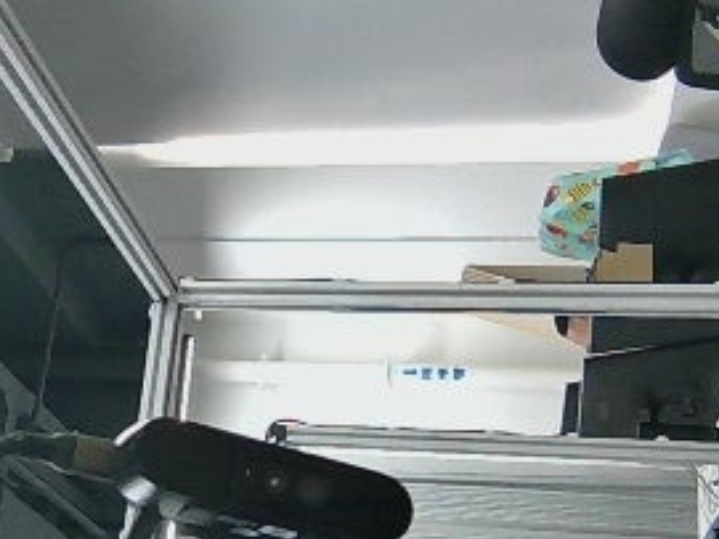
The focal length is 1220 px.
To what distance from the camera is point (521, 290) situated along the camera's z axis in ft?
4.95

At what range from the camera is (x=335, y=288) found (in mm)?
1540

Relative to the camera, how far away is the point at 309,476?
1.161ft

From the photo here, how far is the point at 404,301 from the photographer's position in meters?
1.53

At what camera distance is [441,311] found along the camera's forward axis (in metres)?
1.53

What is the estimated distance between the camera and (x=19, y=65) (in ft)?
3.43
